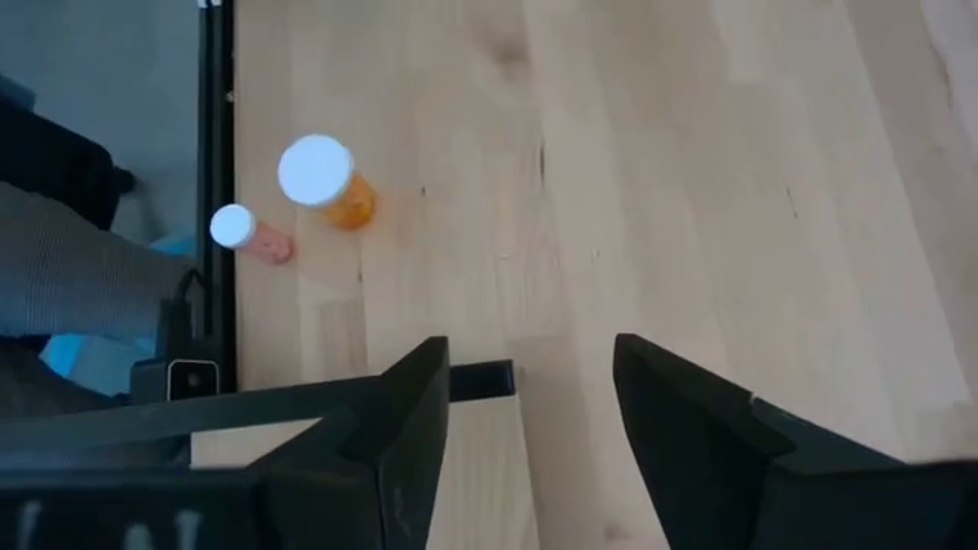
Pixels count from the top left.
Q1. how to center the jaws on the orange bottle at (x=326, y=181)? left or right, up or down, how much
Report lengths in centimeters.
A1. Left 10.8 centimetres, up 0.4 centimetres.

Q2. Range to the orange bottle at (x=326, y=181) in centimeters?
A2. Roughly 29.5 centimetres.

